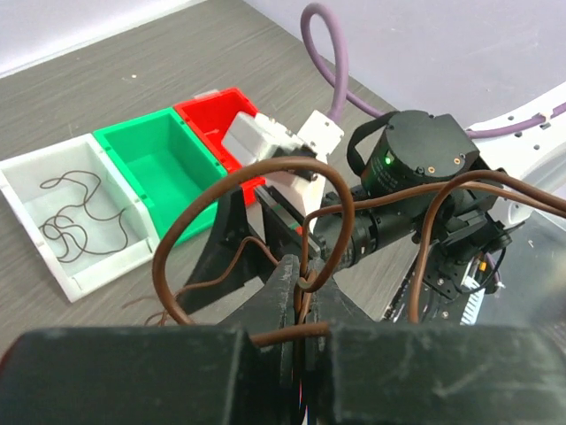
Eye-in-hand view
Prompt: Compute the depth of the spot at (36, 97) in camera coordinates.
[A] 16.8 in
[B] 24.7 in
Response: B

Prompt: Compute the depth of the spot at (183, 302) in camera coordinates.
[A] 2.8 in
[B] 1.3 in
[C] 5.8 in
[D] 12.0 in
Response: D

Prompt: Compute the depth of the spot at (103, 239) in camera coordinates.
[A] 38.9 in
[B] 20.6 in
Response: B

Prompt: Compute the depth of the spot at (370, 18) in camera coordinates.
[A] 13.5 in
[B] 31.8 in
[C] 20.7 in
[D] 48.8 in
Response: B

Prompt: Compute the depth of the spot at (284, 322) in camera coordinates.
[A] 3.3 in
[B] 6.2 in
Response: A

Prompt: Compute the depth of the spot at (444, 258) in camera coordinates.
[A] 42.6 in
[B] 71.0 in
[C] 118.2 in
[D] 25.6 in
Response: D

